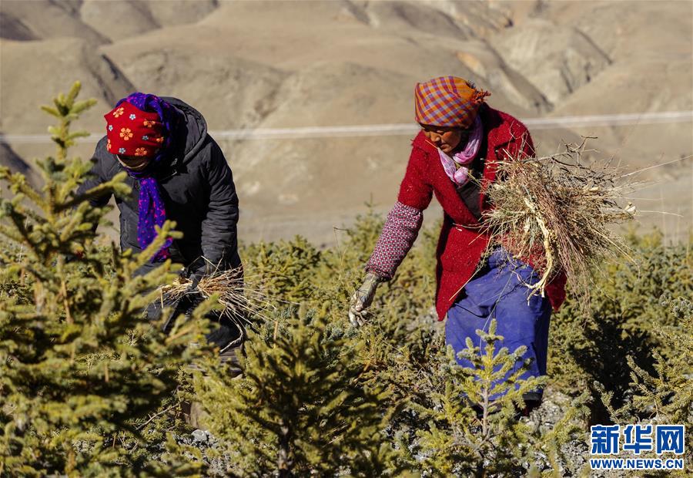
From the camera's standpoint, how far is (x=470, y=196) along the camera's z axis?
22.2ft

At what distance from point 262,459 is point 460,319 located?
2310mm

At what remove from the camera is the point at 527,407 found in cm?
652

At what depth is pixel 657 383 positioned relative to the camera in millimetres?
6617

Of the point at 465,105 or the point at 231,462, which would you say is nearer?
the point at 231,462

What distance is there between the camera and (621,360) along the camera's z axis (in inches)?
349

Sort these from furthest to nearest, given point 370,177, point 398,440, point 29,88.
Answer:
point 29,88
point 370,177
point 398,440

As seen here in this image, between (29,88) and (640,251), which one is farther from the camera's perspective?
(29,88)

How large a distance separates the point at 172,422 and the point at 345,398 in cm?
160

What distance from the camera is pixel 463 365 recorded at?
23.0ft

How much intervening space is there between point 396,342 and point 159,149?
239cm

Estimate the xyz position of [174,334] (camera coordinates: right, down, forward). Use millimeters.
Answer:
(-495, 273, 4242)

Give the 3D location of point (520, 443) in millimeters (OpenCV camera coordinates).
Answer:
(616, 723, 5215)

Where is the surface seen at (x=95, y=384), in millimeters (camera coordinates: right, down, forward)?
(-726, 420, 4273)

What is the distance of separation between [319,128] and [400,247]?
57.4 metres

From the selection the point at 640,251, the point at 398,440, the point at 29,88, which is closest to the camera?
the point at 398,440

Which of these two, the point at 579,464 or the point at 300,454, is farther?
the point at 579,464

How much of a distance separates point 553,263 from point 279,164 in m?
53.6

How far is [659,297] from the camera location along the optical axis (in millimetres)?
11016

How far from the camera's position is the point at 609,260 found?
685 centimetres

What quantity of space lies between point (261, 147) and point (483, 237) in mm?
57350

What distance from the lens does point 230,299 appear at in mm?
6559

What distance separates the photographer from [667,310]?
9.53 meters
